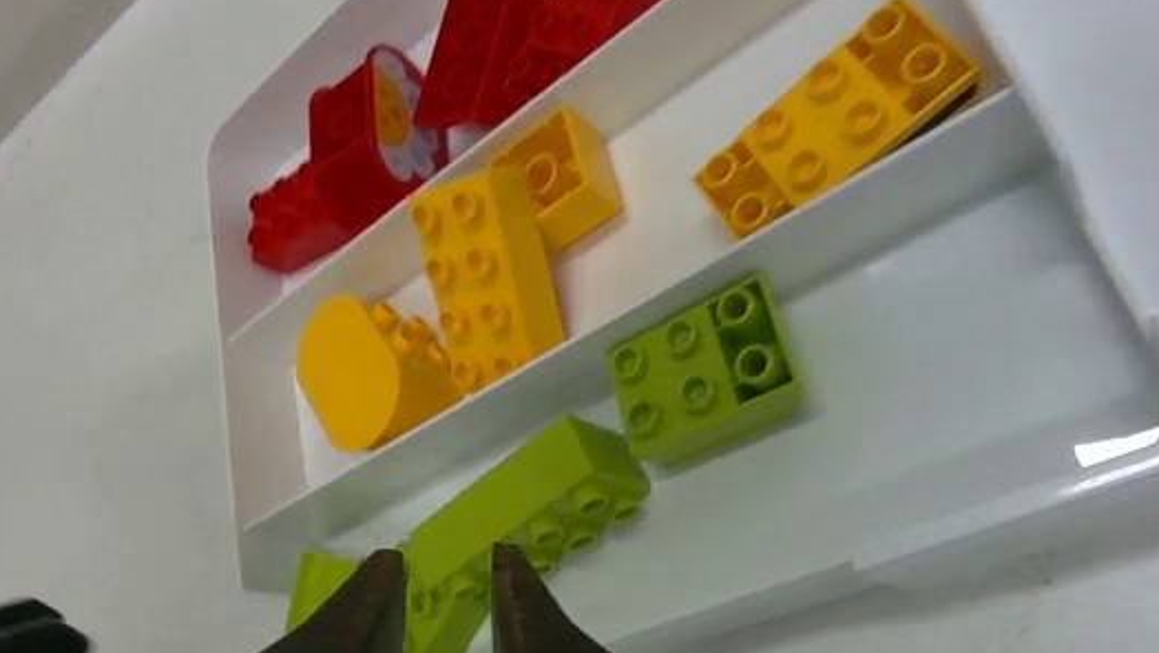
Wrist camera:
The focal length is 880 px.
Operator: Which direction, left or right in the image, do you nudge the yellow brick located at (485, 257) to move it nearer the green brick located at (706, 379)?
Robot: Right
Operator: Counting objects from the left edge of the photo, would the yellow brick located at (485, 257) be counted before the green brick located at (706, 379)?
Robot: Yes
